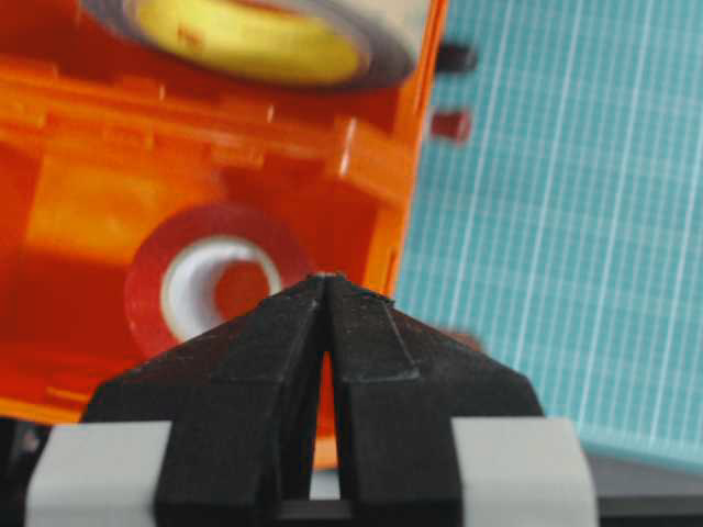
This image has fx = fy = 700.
* **which farther pixel (615, 125) vs pixel (345, 142):** pixel (615, 125)
* **pixel (337, 93) depth value (cm):** 28
* **pixel (225, 37) depth (from camera) (cm):** 26
* **camera depth of pixel (190, 276) (cm):** 22
